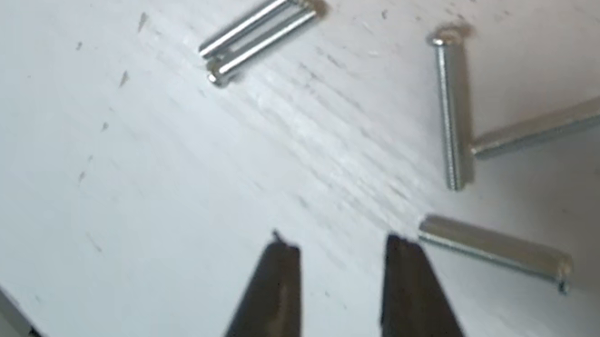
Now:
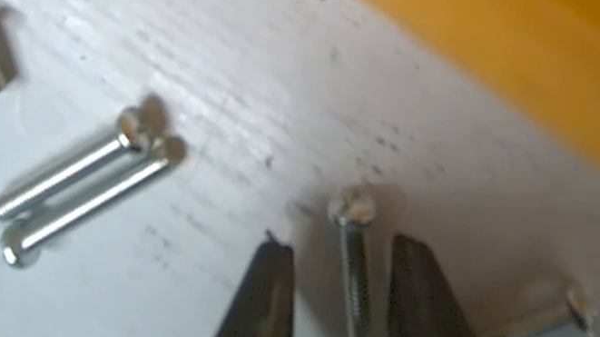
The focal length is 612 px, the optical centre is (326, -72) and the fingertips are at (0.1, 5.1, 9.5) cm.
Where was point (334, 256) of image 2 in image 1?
[430, 72]
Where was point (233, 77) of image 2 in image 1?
out of view
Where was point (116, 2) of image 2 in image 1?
out of view
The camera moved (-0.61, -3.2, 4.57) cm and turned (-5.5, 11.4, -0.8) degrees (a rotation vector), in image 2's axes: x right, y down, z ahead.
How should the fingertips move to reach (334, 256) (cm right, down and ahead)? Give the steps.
Same point in image 1: (430, 72)
Lens distortion: small
With the camera's turn undone = (430, 72) rotated by (5.5, -11.4, 0.8) degrees = (305, 10)
Parallax in y = 10 - 256 = -246 px
Pixels from centre = 10 - (-72) = 82 px
Depth = (focal length * move down - pixels from centre * move ahead) / parallax = (612 * (-3.2) - 82 * 4.57) / (-246) = (-1958.4 - 374.74) / (-246) = -2333.14 / (-246) = 9.5 cm
Right of the camera ~ 0.1 cm
Down from the camera ~ 4.8 cm
Offset = (right, down, depth) - fingertips = (0.1, 4.8, 9.5) - (0.1, 5.1, 9.5) = (0.0, -0.3, 0.0) cm
Between the fingers? yes
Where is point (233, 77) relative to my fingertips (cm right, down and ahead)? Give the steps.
Same point in image 1: out of view, so can't triangulate
Depth ~ 10.4 cm
Right of the camera = (x - centre x) * depth / focal length = (233 - 326) * 10.4 / 612 = -1.6 cm
Down from the camera = (y - centre y) * depth / focal length = (77 - (-72)) * 10.4 / 612 = 2.5 cm
Offset = (right, down, depth) - fingertips = (-1.6, 2.5, 10.4) - (0.1, 5.1, 9.5) = (-1.7, -2.6, 0.9) cm
Between the fingers? no
